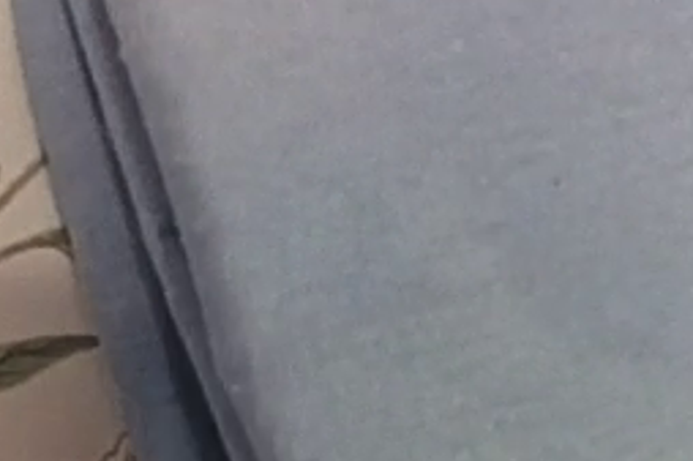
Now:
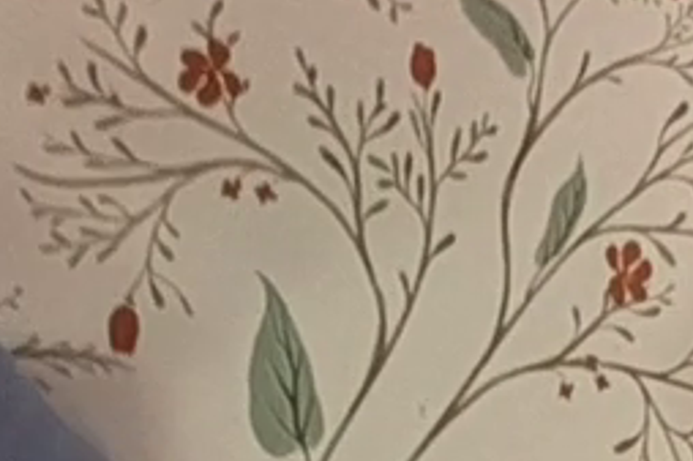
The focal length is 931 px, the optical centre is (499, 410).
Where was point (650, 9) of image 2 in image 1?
out of view
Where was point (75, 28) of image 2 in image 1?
out of view
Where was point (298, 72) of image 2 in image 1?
out of view
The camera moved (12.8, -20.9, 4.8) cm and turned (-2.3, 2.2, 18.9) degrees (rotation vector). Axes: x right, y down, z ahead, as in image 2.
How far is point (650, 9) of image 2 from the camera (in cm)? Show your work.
Same point in image 1: out of view, so can't triangulate
Estimated depth ~ 22.9 cm
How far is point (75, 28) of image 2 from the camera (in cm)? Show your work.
Same point in image 1: out of view, so can't triangulate
Estimated depth ~ 14.5 cm
